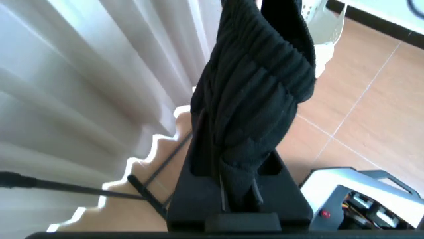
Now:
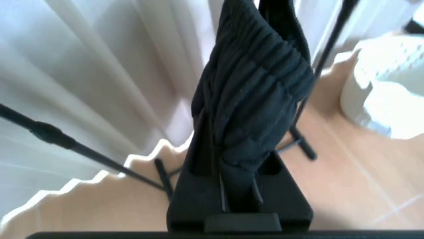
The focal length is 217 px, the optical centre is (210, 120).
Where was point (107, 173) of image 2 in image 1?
[85, 208]
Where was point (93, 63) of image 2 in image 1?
[27, 108]
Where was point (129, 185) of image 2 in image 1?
[111, 210]
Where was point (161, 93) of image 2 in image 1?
[107, 114]
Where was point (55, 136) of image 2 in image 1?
[16, 181]
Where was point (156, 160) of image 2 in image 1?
[130, 176]
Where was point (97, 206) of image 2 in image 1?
out of view
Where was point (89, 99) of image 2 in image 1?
[37, 143]
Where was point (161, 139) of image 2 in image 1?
[125, 156]
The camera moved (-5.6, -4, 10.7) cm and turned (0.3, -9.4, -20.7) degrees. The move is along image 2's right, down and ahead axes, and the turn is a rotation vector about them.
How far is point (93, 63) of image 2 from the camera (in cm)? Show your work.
In image 1: (27, 108)
Lens distortion: small
With the camera's turn undone = (27, 108) rotated by (-0.3, 9.4, 20.7) degrees = (94, 59)
Shift in y = 59 - 63 = -4 px, too small to triangulate
Depth ≈ 62.5 cm
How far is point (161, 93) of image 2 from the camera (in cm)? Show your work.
In image 1: (107, 114)
Lens distortion: small
With the camera's turn undone = (107, 114) rotated by (-0.3, 9.4, 20.7) degrees = (155, 88)
Shift in x = 155 - 161 = -6 px, too small to triangulate
Depth ≈ 89.2 cm
